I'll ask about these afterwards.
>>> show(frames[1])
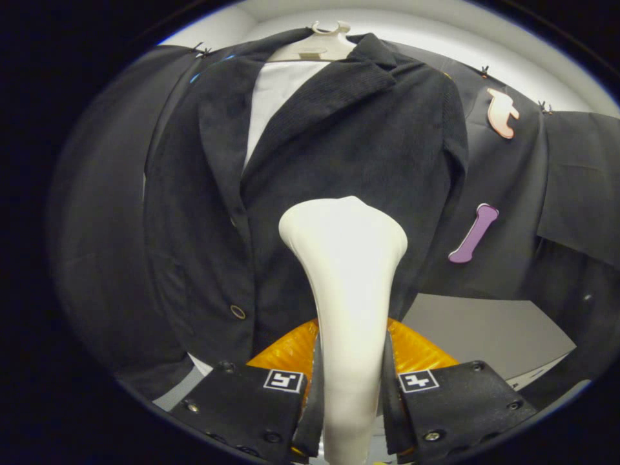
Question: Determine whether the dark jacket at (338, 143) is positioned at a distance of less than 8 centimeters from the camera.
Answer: No.

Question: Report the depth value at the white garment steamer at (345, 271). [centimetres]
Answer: About 11.3 centimeters.

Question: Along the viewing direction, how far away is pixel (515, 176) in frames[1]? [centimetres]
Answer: About 49.9 centimeters.

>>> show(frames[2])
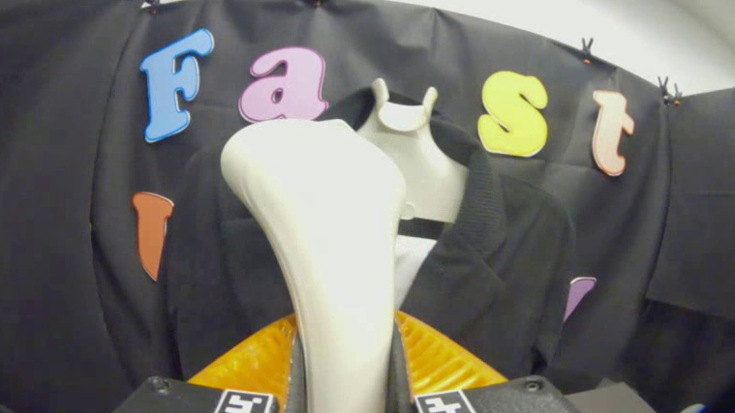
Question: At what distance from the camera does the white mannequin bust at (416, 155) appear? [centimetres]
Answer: About 26.0 centimeters.

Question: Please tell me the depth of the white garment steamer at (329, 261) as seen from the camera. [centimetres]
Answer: About 11.4 centimeters.

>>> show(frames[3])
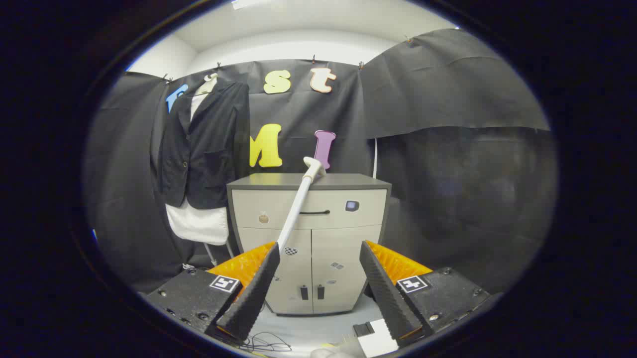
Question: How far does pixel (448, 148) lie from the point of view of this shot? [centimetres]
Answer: About 51.9 centimeters.

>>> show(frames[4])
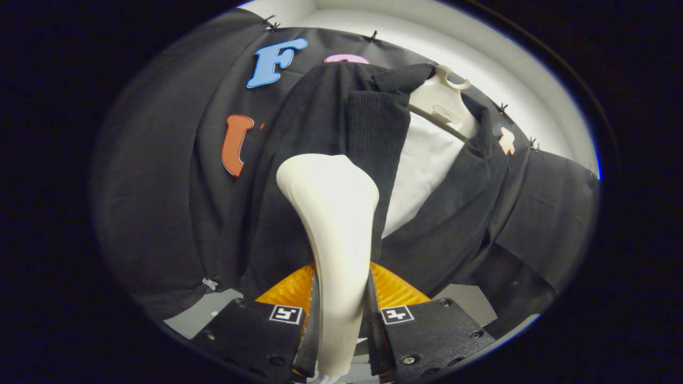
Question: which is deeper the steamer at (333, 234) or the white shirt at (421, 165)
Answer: The white shirt.

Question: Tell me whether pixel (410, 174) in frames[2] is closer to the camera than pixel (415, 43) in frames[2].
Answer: Yes.

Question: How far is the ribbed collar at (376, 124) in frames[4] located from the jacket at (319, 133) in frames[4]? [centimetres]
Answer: About 6.2 centimeters.

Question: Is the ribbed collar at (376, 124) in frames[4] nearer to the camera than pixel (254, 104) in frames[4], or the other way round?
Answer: The ribbed collar at (376, 124) in frames[4].

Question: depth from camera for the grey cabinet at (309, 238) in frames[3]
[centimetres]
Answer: About 50.4 centimeters.

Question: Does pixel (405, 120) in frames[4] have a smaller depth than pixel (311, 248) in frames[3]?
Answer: Yes.

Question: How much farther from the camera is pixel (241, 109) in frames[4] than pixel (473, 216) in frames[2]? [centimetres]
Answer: 33.0 centimeters.

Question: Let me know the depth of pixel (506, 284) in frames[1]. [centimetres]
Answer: About 61.2 centimeters.

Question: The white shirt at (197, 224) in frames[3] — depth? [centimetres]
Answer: About 46.1 centimeters.

